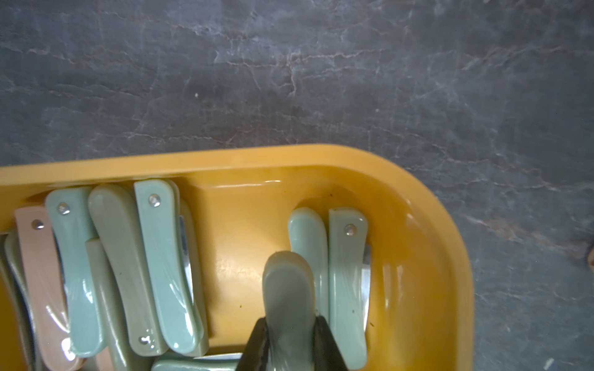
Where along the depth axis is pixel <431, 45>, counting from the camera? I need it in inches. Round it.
It's roughly 5 inches from the lens.
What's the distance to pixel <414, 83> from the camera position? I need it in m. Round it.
It's roughly 0.12 metres from the lens.
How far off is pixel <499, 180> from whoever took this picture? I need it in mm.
123 millimetres from the camera.
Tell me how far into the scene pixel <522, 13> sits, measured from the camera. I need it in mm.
Close to 110 millimetres.
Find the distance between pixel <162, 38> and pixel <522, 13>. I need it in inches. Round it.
Approximately 8 inches.
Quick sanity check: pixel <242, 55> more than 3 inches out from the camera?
yes
